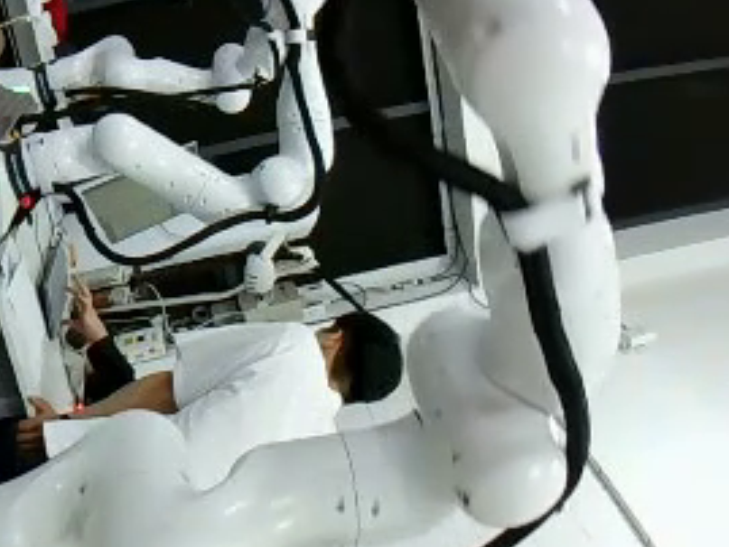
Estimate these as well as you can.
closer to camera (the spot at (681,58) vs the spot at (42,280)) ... the spot at (42,280)
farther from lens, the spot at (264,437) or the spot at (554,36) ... the spot at (264,437)
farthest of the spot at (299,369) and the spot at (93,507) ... the spot at (299,369)
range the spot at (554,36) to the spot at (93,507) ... 0.56m
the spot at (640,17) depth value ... 5.13m
